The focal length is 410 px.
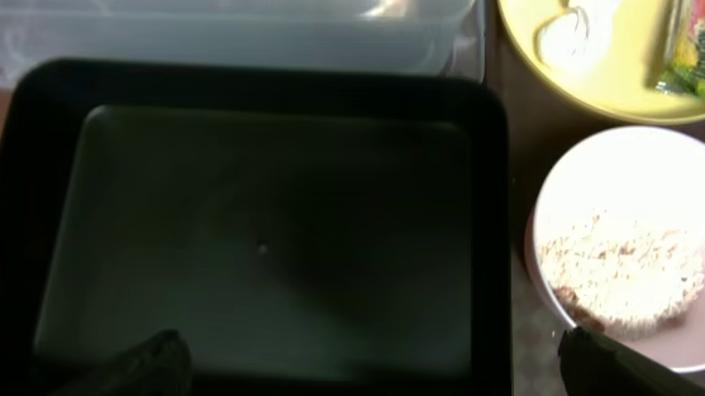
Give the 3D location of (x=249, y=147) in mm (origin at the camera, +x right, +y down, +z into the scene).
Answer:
(-63, -31, 260)

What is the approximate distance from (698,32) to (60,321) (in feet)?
1.39

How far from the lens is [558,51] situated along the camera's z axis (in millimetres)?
249

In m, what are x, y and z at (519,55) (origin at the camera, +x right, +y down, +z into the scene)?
(0.108, -0.092, 0.261)

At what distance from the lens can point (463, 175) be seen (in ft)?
0.82

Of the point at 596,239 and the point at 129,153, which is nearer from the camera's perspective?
the point at 596,239

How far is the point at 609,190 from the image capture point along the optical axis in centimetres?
23.6

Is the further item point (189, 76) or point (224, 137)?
point (224, 137)

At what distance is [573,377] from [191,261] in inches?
8.47

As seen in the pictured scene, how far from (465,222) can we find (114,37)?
0.22 meters

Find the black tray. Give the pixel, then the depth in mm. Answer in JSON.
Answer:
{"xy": [257, 229], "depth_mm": 247}

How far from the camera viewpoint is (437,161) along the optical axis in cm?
25.3

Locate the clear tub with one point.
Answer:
(218, 27)

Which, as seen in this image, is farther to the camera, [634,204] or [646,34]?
[646,34]

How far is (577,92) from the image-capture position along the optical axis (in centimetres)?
25.3

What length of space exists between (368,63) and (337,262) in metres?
0.12

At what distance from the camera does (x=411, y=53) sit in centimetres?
24.5

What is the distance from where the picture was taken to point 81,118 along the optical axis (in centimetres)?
26.8

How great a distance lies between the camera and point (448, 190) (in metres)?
0.25
